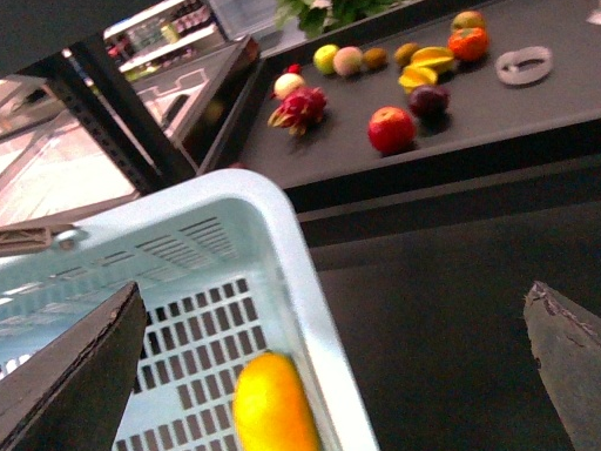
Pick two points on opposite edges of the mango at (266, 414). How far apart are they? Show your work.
True size ~ 6.4 cm
Edge pixels: (234, 423), (309, 403)
Size in pixels = sqrt((309 - 234)**2 + (423 - 403)**2) = 78 px
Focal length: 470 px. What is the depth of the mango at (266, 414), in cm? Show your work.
Distance = focal length * true size / size in pixels = 470 * 6.4 / 78 = 38.6 cm
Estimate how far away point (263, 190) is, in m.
0.269
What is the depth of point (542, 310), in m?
0.093
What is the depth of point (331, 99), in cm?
123.5
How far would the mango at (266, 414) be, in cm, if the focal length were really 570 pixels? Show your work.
Distance = focal length * true size / size in pixels = 570 * 6.4 / 78 = 46.8 cm
